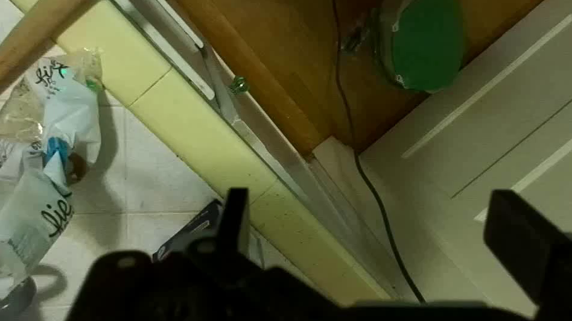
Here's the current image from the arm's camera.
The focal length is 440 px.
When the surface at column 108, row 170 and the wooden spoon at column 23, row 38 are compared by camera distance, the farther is the surface at column 108, row 170.
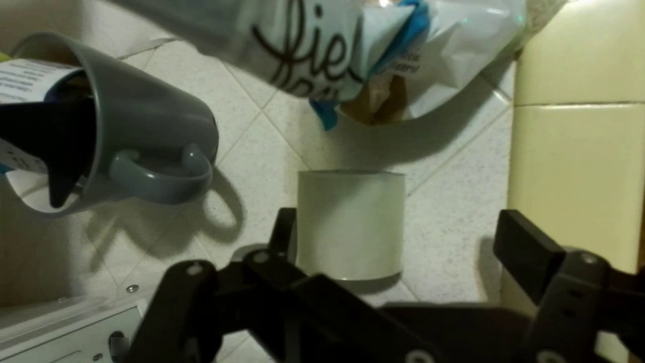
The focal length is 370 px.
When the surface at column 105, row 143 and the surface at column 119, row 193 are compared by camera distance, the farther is the surface at column 119, row 193.
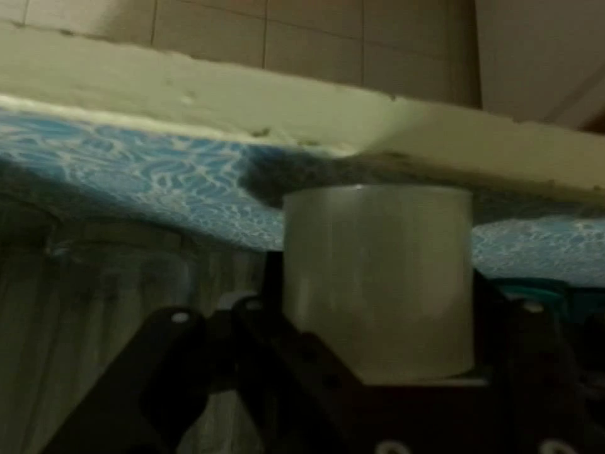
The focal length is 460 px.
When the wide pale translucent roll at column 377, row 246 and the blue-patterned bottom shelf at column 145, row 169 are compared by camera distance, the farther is the blue-patterned bottom shelf.
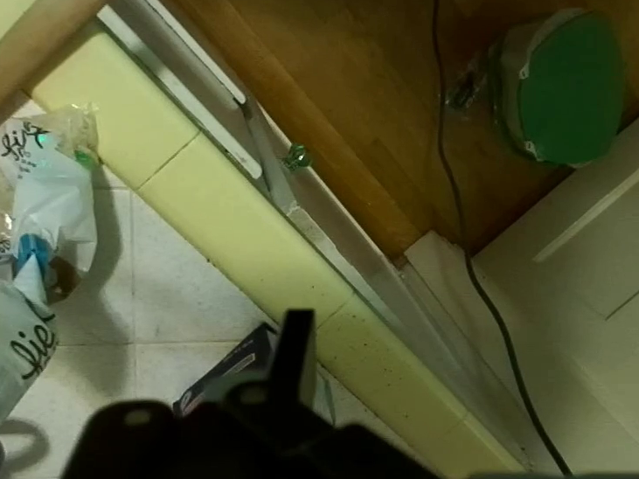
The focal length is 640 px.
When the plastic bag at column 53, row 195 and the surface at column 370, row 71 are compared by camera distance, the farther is the surface at column 370, row 71.
